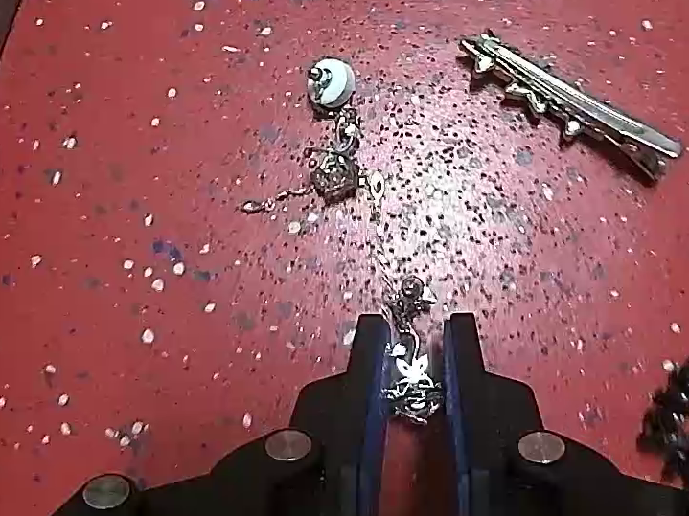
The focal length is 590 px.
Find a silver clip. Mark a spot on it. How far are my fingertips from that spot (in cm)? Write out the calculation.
Where the fingertips would meet: at (414, 334), depth: about 13.1 cm
Silver clip: at (571, 105), depth: about 14.6 cm
Forward = object depth - fingertip depth = 14.6 - 13.1 = 1.5 cm
Right of the fingertips: about 4.0 cm
Down from the fingertips: about -5.4 cm
Total distance = sqrt(forward^2 + right^2 + down^2) = sqrt(1.5^2 + 4.0^2 + (-5.4)^2) = 6.9 cm
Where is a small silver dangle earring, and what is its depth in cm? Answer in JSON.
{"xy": [412, 379], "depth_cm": 12.9}
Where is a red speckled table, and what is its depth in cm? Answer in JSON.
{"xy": [604, 292], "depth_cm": 13.9}
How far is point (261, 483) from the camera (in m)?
0.068
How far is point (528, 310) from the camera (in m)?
0.136
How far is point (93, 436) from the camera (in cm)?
11.8
